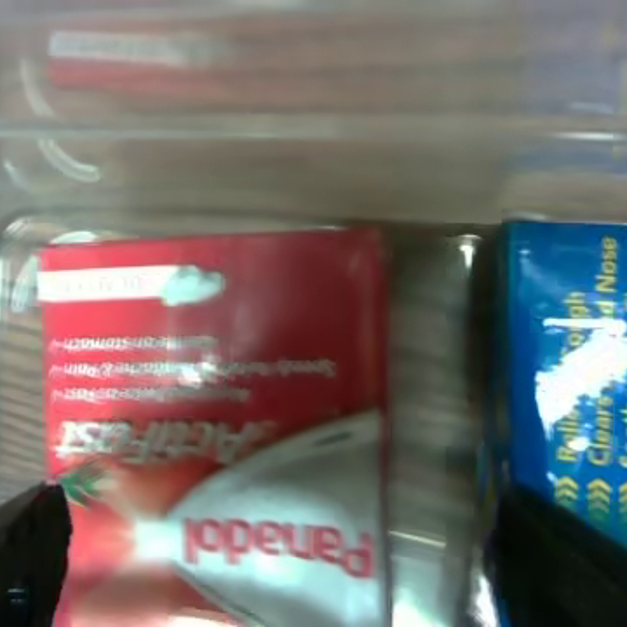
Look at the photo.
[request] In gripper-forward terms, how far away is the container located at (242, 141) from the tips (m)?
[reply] 0.077 m
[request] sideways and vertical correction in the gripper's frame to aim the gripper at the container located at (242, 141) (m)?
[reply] Left 0.008 m / up 0.051 m
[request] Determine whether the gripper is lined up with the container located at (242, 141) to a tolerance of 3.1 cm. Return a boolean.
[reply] False
